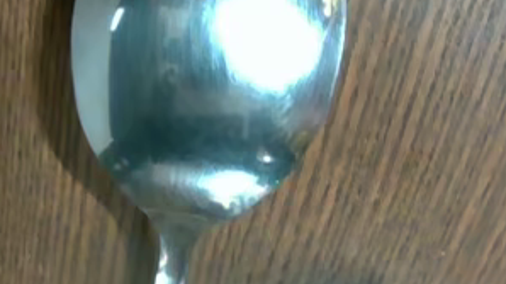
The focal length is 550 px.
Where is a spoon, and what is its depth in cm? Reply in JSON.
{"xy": [209, 11], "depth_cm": 8.3}
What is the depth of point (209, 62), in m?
0.084
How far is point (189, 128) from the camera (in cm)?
8.7
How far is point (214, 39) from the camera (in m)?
0.084
